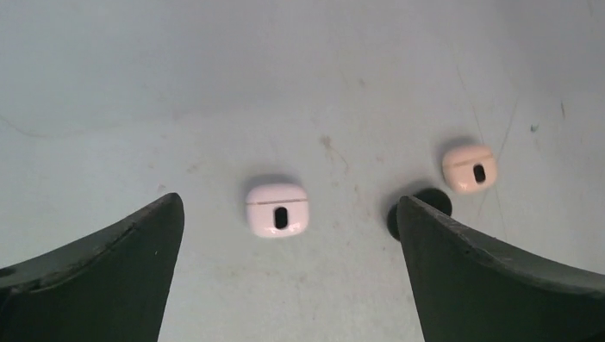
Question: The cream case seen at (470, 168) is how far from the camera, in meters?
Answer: ~0.355 meters

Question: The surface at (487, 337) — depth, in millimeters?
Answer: ~81 millimeters

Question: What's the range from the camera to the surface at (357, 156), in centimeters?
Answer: ~35.5 centimeters

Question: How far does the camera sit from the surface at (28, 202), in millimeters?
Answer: ~288 millimeters

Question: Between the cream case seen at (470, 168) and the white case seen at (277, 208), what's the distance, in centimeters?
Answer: ~18.9 centimeters

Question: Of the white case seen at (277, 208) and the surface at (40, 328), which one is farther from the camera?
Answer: The white case seen at (277, 208)

